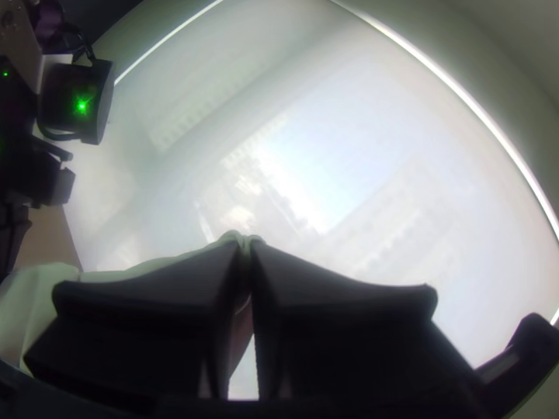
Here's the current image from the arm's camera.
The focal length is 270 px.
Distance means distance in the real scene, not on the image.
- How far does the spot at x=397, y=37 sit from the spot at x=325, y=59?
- 0.290 metres
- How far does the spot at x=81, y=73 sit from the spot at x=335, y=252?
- 0.666 metres
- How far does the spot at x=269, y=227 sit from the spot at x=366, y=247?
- 0.270 metres
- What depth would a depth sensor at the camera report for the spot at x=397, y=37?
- 0.725 metres
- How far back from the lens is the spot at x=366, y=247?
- 0.682 metres
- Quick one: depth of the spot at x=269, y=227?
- 0.737 metres
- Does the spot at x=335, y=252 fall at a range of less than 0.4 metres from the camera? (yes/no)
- no
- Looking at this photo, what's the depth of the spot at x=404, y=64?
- 0.729 metres
